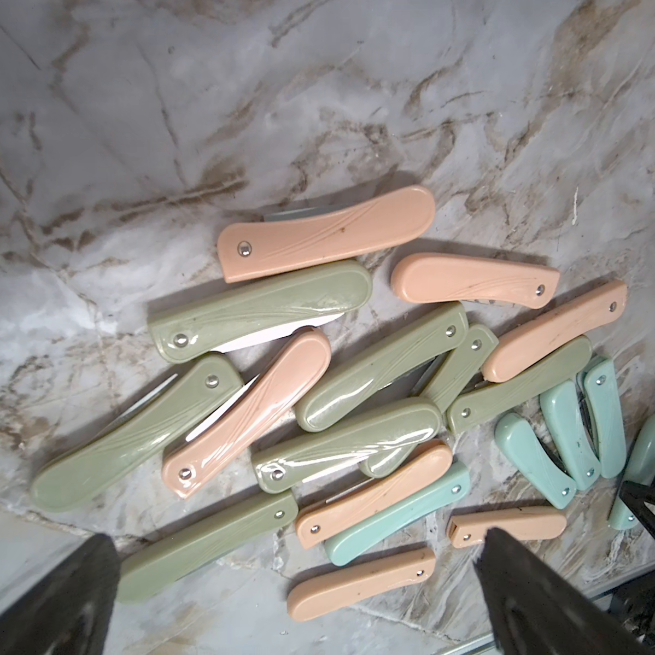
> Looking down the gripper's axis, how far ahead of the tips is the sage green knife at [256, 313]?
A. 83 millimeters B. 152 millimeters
A
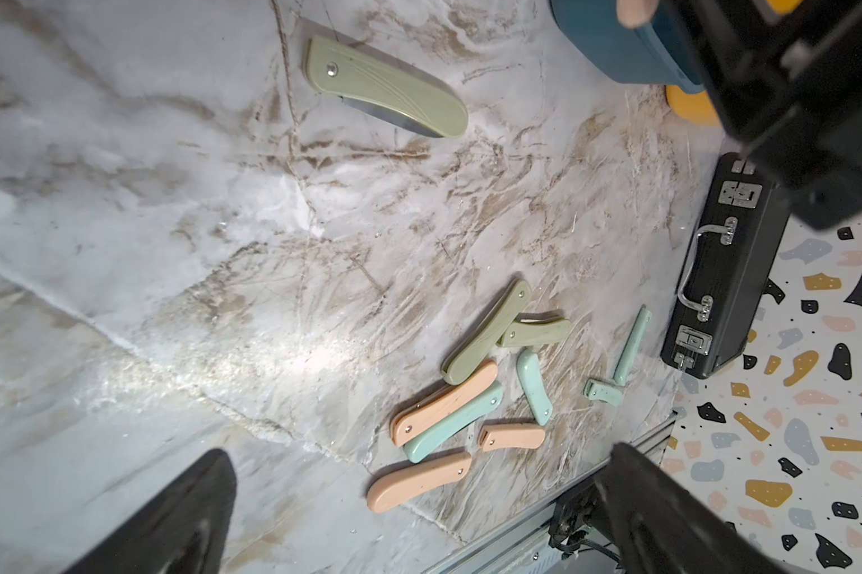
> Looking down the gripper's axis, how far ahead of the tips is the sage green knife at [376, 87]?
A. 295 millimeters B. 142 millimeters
B
